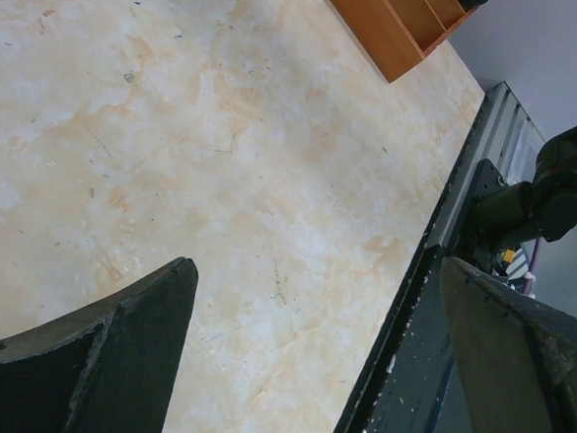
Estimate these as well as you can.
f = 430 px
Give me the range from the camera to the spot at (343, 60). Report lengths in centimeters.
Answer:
43.1 centimeters.
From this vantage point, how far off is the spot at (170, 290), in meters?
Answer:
The spot at (170, 290) sits about 0.128 meters away.
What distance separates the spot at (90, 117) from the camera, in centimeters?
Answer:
I'd say 26.3 centimeters.
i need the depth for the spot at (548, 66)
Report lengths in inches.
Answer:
It's roughly 24.2 inches from the lens.
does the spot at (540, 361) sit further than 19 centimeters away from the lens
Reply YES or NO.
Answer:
NO.
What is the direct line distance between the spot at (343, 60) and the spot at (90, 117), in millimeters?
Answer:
Best guess: 262 millimeters.
